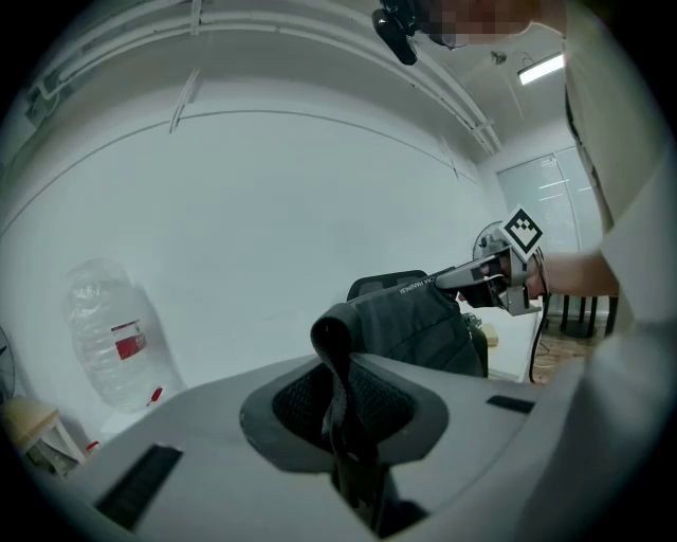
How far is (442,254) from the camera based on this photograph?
112.6cm

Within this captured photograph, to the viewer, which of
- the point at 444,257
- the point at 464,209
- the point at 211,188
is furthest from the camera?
the point at 464,209

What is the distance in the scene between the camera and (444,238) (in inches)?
45.73

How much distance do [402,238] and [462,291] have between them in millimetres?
779

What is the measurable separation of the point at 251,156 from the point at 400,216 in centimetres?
90.8

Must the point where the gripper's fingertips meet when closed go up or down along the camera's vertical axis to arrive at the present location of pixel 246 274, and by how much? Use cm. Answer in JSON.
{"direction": "up", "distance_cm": 4.4}

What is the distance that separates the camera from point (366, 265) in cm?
82.0

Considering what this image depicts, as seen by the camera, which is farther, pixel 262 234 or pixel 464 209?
pixel 464 209

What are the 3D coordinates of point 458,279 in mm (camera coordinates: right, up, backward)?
(190, -12, -215)

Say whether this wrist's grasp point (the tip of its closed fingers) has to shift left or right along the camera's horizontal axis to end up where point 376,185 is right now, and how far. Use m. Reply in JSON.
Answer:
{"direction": "right", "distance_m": 0.227}

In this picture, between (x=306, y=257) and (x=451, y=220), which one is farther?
(x=451, y=220)

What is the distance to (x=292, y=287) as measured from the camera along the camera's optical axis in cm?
66.3

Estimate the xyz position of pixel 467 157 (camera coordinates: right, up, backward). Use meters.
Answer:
(2.073, 1.849, -1.801)

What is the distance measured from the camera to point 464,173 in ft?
5.265

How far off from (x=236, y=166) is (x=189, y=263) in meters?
0.471

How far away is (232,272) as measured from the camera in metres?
0.567

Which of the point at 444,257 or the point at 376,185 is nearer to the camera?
the point at 376,185

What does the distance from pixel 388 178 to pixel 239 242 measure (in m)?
0.969

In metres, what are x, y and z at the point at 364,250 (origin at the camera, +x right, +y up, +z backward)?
(0.139, 0.115, -0.821)

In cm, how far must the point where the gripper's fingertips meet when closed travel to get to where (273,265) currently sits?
60.1

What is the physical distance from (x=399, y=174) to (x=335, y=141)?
502 mm

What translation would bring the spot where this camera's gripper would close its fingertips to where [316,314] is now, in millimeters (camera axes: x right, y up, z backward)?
(-102, -138, -585)

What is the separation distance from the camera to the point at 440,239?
44.52 inches

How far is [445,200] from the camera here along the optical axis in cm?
123.9

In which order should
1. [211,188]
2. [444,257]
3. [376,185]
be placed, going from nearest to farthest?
[211,188]
[376,185]
[444,257]

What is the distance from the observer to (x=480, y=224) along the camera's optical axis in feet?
5.263

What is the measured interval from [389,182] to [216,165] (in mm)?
991
